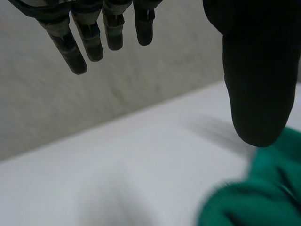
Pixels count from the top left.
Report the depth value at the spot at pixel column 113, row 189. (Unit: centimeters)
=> 38.7 centimeters.
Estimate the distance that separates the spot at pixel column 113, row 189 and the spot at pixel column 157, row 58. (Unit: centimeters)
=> 57.6 centimeters.
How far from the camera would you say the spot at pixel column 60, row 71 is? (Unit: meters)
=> 0.645 meters.
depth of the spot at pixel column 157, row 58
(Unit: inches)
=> 31.1 inches.
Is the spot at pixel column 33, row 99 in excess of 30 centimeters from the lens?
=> Yes.
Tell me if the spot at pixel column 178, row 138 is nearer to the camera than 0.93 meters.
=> Yes.
